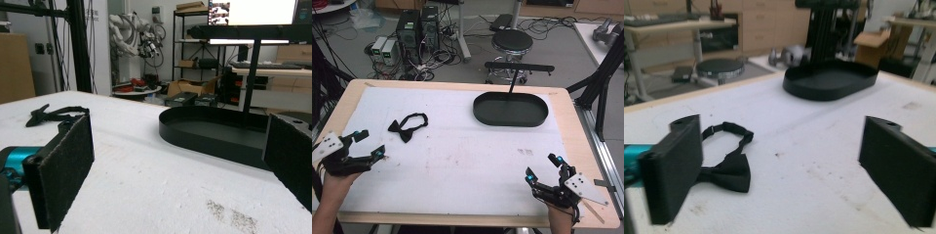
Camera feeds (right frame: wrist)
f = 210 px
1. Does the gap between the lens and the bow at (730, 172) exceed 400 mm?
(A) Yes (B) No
(B) No
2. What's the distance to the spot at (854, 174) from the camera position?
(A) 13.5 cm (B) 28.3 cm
(B) 28.3 cm
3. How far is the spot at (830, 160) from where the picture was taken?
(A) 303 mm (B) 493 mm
(A) 303 mm
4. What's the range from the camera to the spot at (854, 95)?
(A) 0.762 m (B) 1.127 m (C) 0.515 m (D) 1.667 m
(C) 0.515 m
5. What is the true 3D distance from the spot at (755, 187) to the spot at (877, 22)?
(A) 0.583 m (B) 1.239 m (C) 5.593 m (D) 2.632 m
(C) 5.593 m
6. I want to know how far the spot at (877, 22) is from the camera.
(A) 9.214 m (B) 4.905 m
(B) 4.905 m
